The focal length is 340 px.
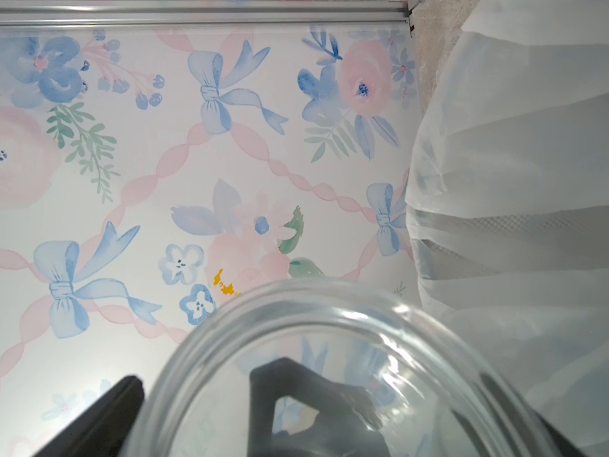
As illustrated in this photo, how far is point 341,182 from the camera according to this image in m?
0.674

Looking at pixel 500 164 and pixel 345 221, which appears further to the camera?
pixel 345 221

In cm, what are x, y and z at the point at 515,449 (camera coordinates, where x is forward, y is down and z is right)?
(7.9, 4.6, 4.8)

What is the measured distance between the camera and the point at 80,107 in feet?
1.819

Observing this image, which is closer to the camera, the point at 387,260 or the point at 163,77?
the point at 163,77

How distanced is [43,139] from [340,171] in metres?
0.503

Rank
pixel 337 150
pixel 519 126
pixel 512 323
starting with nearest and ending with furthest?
pixel 519 126 → pixel 512 323 → pixel 337 150

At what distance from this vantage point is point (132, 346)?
1.910 feet

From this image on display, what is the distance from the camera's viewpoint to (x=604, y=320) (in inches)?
7.50

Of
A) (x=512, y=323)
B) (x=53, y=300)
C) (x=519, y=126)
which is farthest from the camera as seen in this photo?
(x=53, y=300)

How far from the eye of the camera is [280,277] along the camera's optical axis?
2.114 feet

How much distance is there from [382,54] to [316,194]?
1.050 feet

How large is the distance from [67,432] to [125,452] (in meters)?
0.013

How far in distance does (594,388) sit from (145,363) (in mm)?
596

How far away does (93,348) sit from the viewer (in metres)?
0.568

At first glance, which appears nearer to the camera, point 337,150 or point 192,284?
point 192,284

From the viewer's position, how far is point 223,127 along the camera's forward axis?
2.013 ft

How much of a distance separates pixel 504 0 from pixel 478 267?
150 mm

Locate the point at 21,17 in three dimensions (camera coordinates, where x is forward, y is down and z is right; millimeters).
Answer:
(518, -309, -440)

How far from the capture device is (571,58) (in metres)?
0.142

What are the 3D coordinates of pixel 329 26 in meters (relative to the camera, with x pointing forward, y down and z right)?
(0.660, -0.384, 0.051)

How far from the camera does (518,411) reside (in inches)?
3.11

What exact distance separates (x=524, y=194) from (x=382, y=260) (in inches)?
19.89
